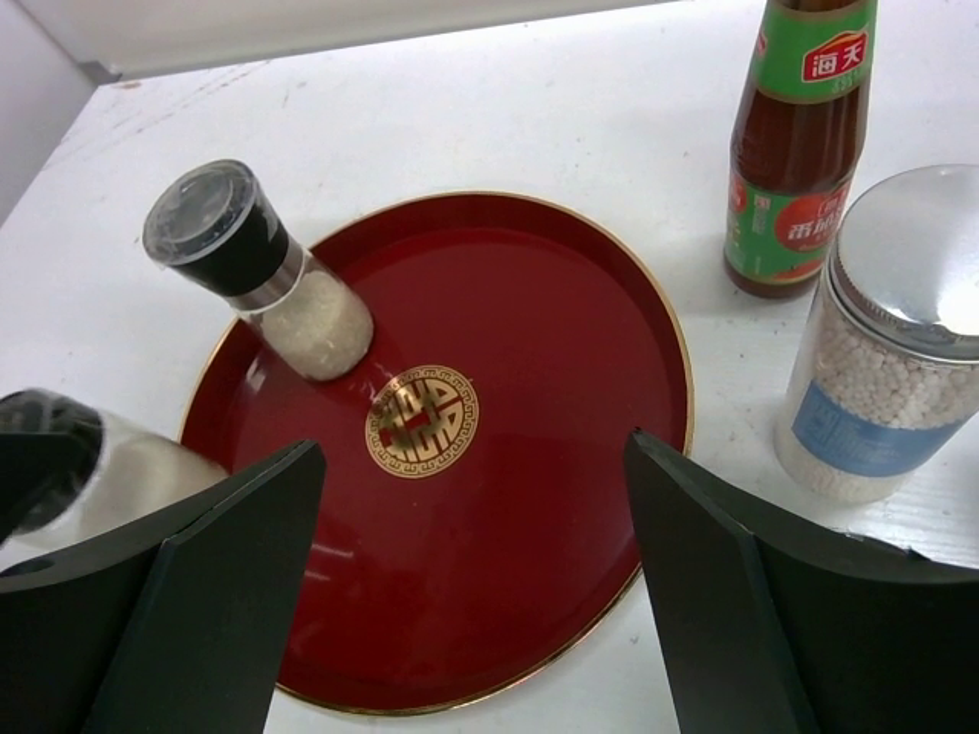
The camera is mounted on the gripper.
the dark lid at [211, 228] aperture needed: 5.6 centimeters
